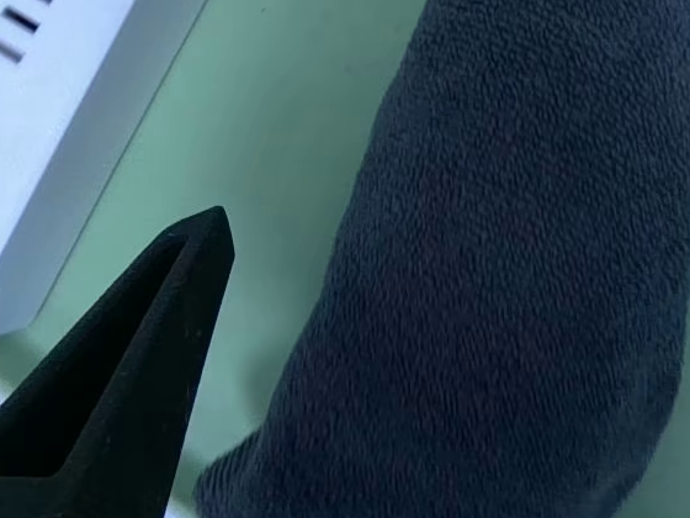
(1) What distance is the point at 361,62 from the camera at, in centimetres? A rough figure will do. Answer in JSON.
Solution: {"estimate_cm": 18}
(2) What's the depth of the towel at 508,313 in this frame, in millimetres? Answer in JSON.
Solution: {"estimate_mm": 123}
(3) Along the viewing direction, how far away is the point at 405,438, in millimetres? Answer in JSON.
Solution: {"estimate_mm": 127}
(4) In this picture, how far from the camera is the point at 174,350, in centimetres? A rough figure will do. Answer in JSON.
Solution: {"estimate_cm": 11}
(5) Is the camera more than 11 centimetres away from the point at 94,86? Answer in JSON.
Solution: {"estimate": true}
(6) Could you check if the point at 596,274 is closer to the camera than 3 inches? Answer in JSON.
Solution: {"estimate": false}
